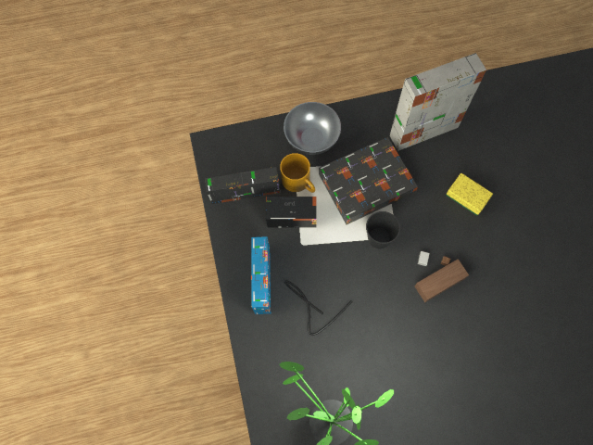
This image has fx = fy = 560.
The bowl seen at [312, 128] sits 1.63 metres from the camera.
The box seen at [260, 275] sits 1.39 metres from the camera.
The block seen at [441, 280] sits 1.43 metres from the camera.
